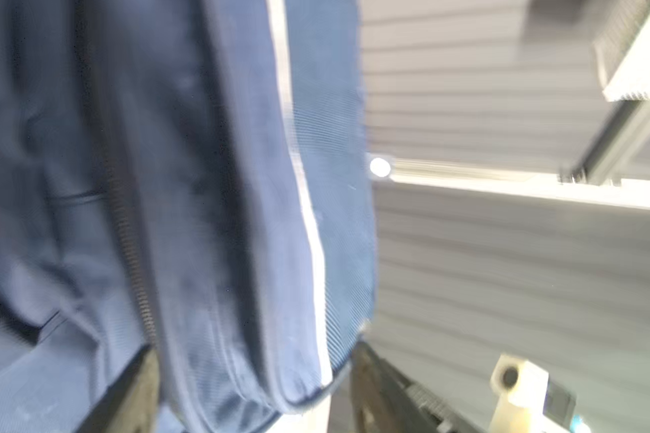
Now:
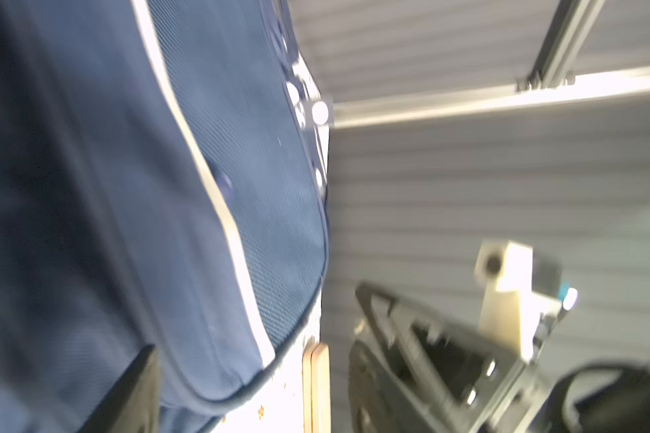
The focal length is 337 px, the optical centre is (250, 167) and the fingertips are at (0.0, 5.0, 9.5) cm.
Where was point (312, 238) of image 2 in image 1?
[365, 281]
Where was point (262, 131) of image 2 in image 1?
[342, 176]
